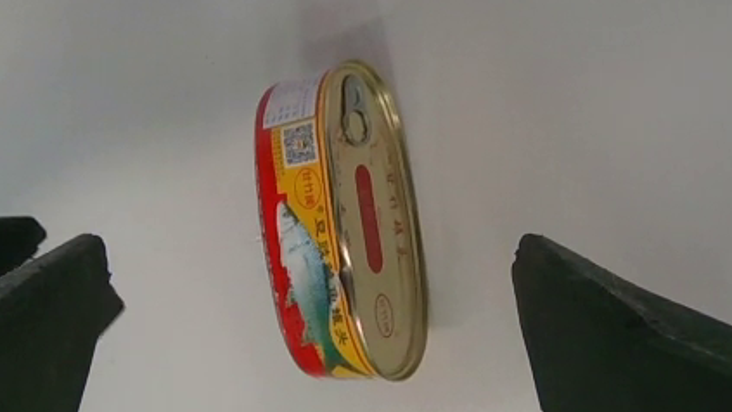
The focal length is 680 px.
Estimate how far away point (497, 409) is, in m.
0.31
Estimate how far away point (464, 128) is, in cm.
32.1
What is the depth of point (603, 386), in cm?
10.2
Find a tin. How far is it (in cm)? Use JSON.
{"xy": [336, 199], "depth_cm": 28.1}
